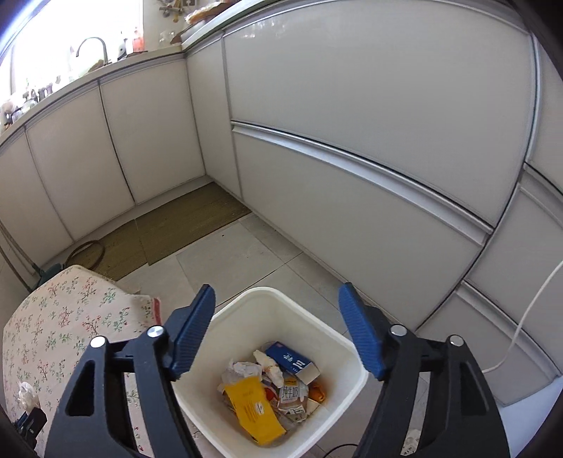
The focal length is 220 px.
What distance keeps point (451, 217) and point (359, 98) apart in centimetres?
23.5

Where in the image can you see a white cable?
[521,324]

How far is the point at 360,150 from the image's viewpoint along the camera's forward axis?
1.103 feet

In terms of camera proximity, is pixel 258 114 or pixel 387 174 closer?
pixel 387 174

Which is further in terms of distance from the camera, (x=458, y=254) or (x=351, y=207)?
(x=351, y=207)

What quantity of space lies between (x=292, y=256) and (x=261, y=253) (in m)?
0.108

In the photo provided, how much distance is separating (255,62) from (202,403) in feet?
2.394

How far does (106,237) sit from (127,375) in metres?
0.940

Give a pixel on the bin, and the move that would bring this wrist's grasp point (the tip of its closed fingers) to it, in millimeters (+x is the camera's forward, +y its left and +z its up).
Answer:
(282, 299), offset (188, -6, -65)

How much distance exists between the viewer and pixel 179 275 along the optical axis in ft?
2.269

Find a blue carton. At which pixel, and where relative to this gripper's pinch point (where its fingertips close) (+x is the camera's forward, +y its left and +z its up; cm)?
(292, 361), offset (24.2, -2.9, -21.5)

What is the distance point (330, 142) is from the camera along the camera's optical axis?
38.1 centimetres

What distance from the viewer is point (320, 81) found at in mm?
320

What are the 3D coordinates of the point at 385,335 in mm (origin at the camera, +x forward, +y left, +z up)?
(70, -42, -40)

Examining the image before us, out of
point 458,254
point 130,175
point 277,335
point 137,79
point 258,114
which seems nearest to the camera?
point 458,254

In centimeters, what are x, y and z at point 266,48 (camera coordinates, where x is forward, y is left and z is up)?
(35.7, 2.3, 41.7)

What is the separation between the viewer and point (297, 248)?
76.4 centimetres

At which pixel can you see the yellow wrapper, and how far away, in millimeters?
[253,409], 298 millimeters

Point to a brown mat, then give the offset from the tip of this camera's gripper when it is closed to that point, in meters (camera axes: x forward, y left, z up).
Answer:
[183, 226], offset (0.766, 0.414, 0.067)

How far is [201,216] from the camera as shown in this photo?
0.934 m

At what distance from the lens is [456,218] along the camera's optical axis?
0.794ft

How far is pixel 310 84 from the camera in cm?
34.0
